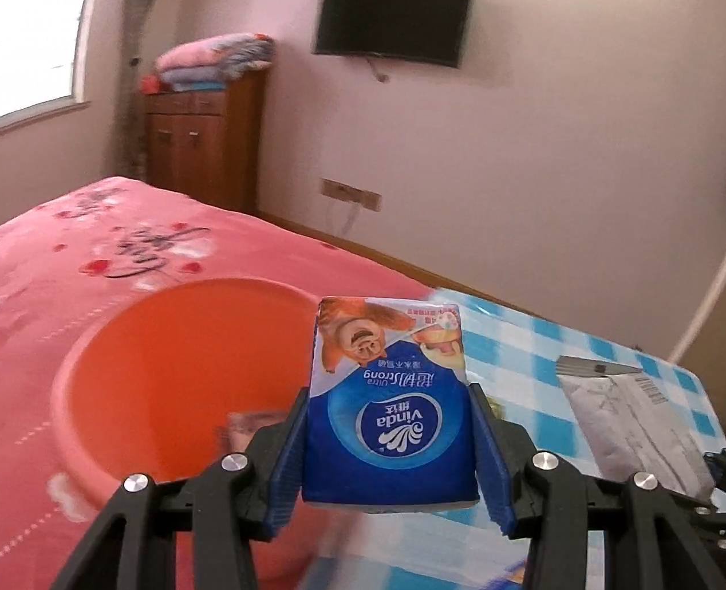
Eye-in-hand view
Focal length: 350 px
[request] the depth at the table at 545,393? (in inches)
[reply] 15.2
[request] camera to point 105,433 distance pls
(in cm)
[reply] 19.2
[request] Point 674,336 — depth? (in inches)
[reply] 47.2
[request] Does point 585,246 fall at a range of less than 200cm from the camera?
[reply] Yes
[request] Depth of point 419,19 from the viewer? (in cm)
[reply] 111.0
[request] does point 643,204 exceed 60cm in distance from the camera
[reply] Yes
